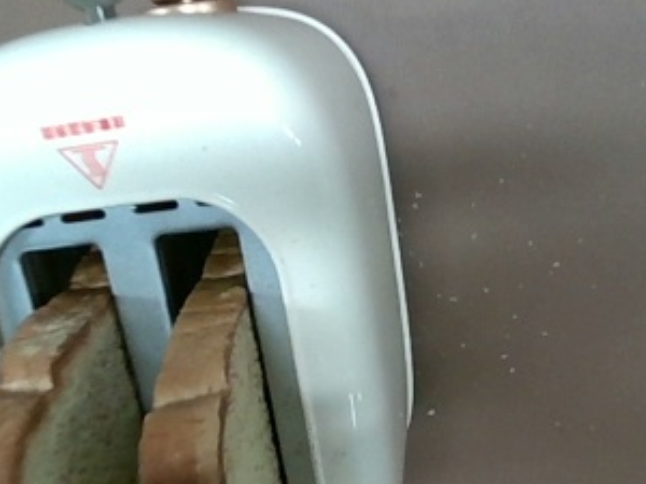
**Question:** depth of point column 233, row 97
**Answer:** The camera sees point column 233, row 97 at a depth of 23.8 centimeters.

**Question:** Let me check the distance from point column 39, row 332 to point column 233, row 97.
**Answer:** Taking depth into account, point column 39, row 332 and point column 233, row 97 are 8.3 centimeters apart.

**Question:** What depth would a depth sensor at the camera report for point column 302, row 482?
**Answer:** In this image, the depth of point column 302, row 482 is roughly 26.6 centimeters.

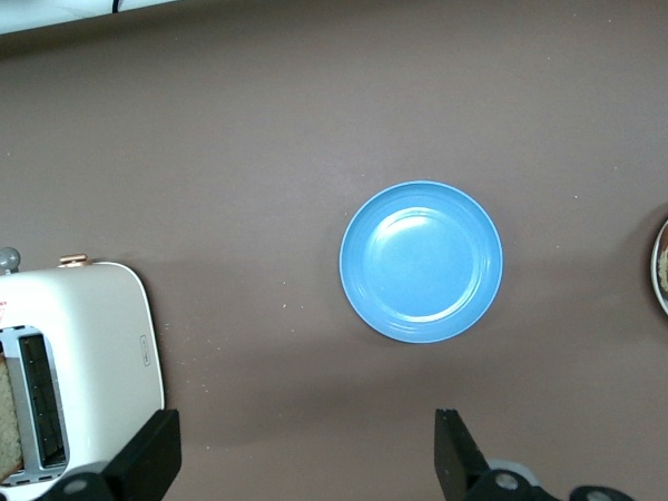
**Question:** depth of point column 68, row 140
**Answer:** The camera sees point column 68, row 140 at a depth of 57.2 centimeters.

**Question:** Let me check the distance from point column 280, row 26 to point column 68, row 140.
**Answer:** Taking depth into account, point column 280, row 26 and point column 68, row 140 are 31.8 centimeters apart.

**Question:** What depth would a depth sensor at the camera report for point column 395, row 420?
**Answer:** In this image, the depth of point column 395, row 420 is roughly 55.4 centimeters.

